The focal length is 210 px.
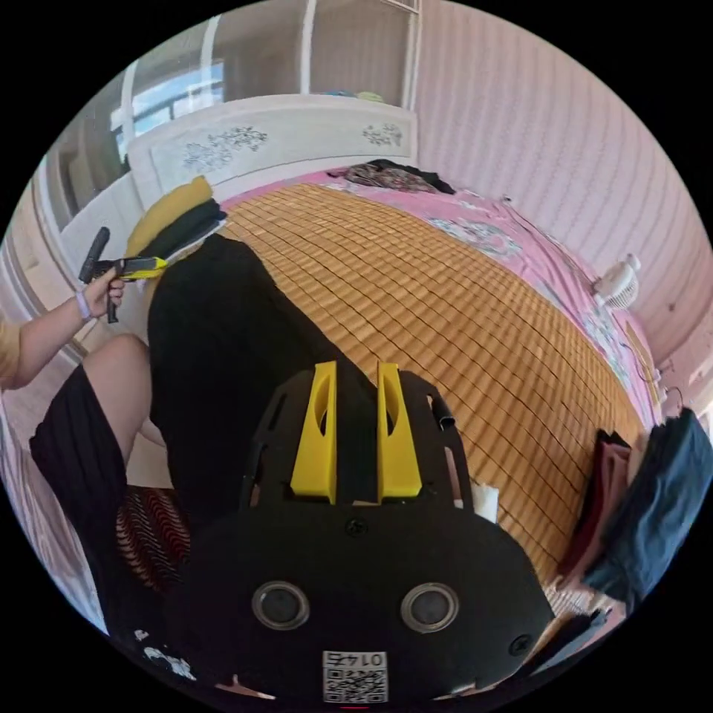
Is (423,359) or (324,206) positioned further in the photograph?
(324,206)

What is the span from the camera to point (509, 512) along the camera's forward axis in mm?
206

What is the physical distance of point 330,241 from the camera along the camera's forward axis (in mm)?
538

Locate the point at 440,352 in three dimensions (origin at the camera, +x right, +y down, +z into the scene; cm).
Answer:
(14.7, -1.8, 35.2)

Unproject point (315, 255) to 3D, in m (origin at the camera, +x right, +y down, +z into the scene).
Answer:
(-0.109, -0.279, 0.496)

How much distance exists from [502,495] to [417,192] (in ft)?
4.29

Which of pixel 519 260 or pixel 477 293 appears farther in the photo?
pixel 519 260

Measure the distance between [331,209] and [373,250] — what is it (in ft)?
1.21

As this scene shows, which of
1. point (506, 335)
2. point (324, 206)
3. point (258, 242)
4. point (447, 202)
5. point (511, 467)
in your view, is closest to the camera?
point (511, 467)

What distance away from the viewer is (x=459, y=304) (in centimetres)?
42.3

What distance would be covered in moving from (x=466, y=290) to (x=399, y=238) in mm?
272

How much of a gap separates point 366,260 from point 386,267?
0.180 ft

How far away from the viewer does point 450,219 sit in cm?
72.5

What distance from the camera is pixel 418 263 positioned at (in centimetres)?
49.6

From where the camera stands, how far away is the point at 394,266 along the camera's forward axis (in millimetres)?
481

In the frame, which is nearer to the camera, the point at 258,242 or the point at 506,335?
the point at 506,335

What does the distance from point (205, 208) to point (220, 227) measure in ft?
0.42

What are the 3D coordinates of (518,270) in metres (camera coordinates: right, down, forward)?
(0.558, -0.315, 0.548)

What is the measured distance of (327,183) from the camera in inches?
36.60

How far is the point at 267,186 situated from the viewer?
0.91 meters

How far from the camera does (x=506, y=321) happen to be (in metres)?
0.41

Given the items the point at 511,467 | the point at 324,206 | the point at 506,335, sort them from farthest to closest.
1. the point at 324,206
2. the point at 506,335
3. the point at 511,467

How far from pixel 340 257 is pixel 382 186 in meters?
0.84
